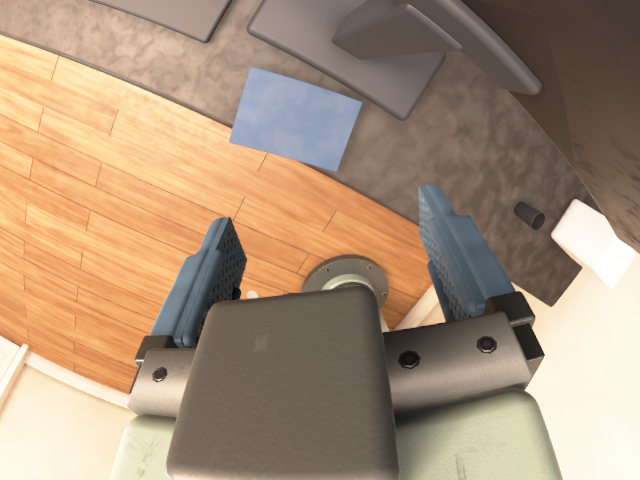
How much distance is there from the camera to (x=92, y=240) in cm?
140.0

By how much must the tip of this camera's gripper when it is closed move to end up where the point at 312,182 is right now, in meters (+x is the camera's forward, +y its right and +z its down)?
(1.289, -0.037, -0.249)

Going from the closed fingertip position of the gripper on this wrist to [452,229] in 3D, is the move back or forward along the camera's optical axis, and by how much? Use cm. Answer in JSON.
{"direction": "back", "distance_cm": 4.5}

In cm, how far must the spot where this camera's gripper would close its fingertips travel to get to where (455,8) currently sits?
18.8

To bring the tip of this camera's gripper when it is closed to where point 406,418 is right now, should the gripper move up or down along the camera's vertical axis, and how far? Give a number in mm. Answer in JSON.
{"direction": "down", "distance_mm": 41}

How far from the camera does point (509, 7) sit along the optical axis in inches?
5.81

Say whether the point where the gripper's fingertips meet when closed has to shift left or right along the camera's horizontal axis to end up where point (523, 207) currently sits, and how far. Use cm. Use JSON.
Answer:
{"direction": "right", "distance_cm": 53.2}

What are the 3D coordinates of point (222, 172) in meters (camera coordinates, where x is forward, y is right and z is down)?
(1.362, -0.423, -0.293)

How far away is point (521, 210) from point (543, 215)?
0.063 meters

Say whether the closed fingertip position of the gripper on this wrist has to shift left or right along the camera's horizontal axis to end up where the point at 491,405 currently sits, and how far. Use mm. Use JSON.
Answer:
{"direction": "right", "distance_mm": 29}

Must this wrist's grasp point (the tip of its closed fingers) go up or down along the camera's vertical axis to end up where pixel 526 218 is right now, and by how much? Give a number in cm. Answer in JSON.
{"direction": "up", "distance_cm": 4.8}

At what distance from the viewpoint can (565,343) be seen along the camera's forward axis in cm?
100.5

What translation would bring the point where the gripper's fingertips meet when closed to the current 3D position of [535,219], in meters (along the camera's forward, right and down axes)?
(0.586, 0.571, -0.047)

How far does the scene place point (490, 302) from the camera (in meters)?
0.082

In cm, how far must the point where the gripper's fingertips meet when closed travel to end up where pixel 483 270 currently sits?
8.2

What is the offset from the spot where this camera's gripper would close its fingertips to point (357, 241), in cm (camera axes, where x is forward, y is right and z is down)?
(147.0, 18.4, 1.5)

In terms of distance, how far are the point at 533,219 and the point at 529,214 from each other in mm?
49

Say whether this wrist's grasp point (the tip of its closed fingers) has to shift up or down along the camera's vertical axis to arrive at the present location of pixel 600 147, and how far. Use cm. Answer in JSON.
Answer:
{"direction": "up", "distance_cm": 8.2}

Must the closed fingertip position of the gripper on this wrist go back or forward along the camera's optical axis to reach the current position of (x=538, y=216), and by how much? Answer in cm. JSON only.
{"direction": "forward", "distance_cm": 57.6}
